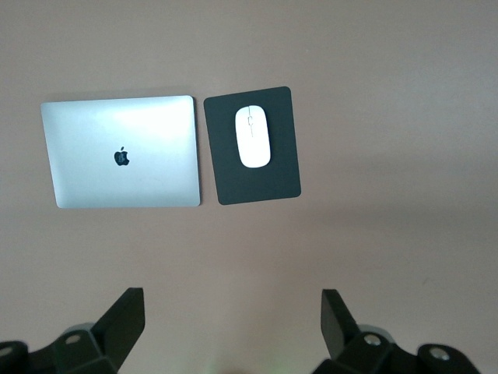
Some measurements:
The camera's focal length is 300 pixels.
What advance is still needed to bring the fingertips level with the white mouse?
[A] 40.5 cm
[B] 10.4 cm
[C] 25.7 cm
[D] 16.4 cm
[A] 40.5 cm
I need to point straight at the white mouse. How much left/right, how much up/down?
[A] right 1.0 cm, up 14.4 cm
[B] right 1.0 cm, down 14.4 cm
[A] right 1.0 cm, up 14.4 cm
